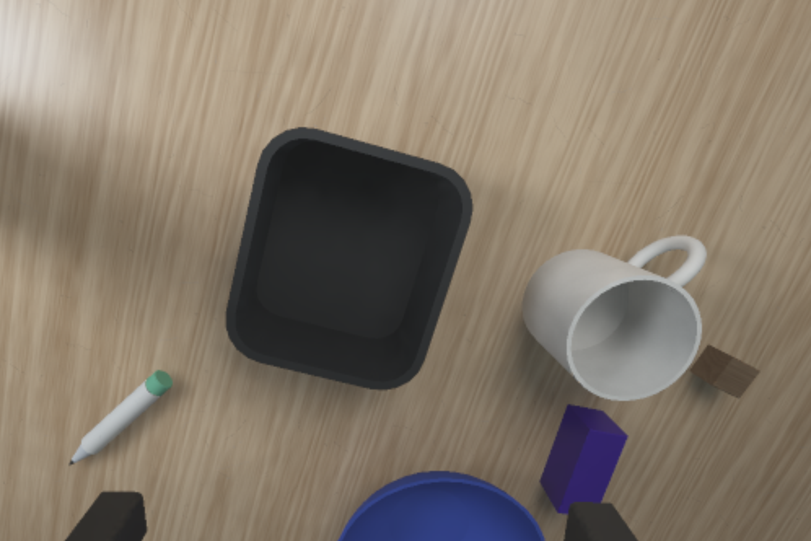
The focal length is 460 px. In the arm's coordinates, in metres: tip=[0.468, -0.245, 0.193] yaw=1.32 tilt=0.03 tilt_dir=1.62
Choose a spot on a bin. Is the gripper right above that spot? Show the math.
Bin: pixel (346, 258)
Where the gripper would land: (349, 262)
Gap right in the picture ≈ -0.003 m
Gap up in the picture ≈ 0.003 m
Picture right, in the arm's axes = (cos(yaw), sin(yaw)) = (cos(1.32), sin(1.32)) = (0.248, 0.969)
Picture up, in the arm's axes = (-sin(yaw), cos(yaw)) = (-0.969, 0.248)
Move = gap right × picture right + gap up × picture up = -0.003 × (0.248, 0.969) + 0.003 × (-0.969, 0.248) = (-0.004, -0.002) m
Target = tip + move = (0.468, -0.245) + (-0.004, -0.002) = (0.464, -0.247) m
Length of the move = √((-0.004)² + (-0.002)²) = 0.004 m
Lined up (within 0.02 m)? 0.004 < 0.02, so yes
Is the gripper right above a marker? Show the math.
Marker: pixel (124, 414)
Where the gripper would land: (349, 262)
Gap right in the picture ≈ -0.182 m
Gap up in the picture ≈ -0.124 m
Picture right, in the arm's axes = (cos(yaw), sin(yaw)) = (cos(1.32), sin(1.32)) = (0.248, 0.969)
Picture up, in the arm's axes = (-sin(yaw), cos(yaw)) = (-0.969, 0.248)
Move = gap right × picture right + gap up × picture up = -0.182 × (0.248, 0.969) + (-0.124) × (-0.969, 0.248) = (0.075, -0.207) m
Target = tip + move = (0.468, -0.245) + (0.075, -0.207) = (0.543, -0.452) m
Length of the move = √(0.075² + (-0.207)²) = 0.220 m
Lined up (within 0.02 m)? 0.220 ≥ 0.02, so no
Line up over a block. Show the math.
Block: pixel (582, 457)
Where the gripper would land: (349, 262)
Gap right in the picture ≈ 0.185 m
Gap up in the picture ≈ -0.149 m
Picture right, in the arm's axes = (cos(yaw), sin(yaw)) = (cos(1.32), sin(1.32)) = (0.248, 0.969)
Picture up, in the arm's axes = (-sin(yaw), cos(yaw)) = (-0.969, 0.248)
Move = gap right × picture right + gap up × picture up = 0.185 × (0.248, 0.969) + (-0.149) × (-0.969, 0.248) = (0.190, 0.142) m
Target = tip + move = (0.468, -0.245) + (0.190, 0.142) = (0.658, -0.103) m
Length of the move = √(0.190² + 0.142²) = 0.237 m
Lined up to begin with (within 0.02 m)? 0.237 ≥ 0.02, so no
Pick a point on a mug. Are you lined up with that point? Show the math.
Mug: pixel (619, 323)
Where the gripper would land: (349, 262)
Gap right in the picture ≈ 0.220 m
Gap up in the picture ≈ -0.050 m
Picture right, in the arm's axes = (cos(yaw), sin(yaw)) = (cos(1.32), sin(1.32)) = (0.248, 0.969)
Picture up, in the arm's axes = (-sin(yaw), cos(yaw)) = (-0.969, 0.248)
Move = gap right × picture right + gap up × picture up = 0.220 × (0.248, 0.969) + (-0.050) × (-0.969, 0.248) = (0.103, 0.201) m
Target = tip + move = (0.468, -0.245) + (0.103, 0.201) = (0.571, -0.044) m
Length of the move = √(0.103² + 0.201²) = 0.226 m
Lined up (within 0.02 m)? 0.226 ≥ 0.02, so no
